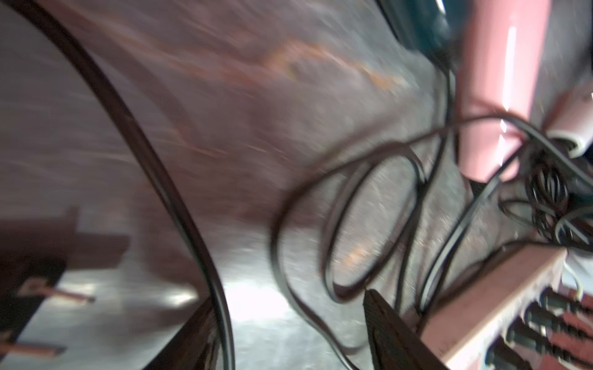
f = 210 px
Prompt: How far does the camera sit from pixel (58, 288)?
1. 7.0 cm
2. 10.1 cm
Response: 1. 7.0 cm

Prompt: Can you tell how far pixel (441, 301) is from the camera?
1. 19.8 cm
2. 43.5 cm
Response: 1. 19.8 cm

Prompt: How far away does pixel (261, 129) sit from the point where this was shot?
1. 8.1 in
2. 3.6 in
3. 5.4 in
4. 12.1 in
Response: 2. 3.6 in

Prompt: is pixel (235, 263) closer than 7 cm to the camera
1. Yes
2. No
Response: 2. No

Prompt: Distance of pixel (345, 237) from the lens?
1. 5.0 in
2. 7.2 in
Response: 1. 5.0 in

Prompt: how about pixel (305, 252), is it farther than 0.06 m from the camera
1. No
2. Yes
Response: 2. Yes

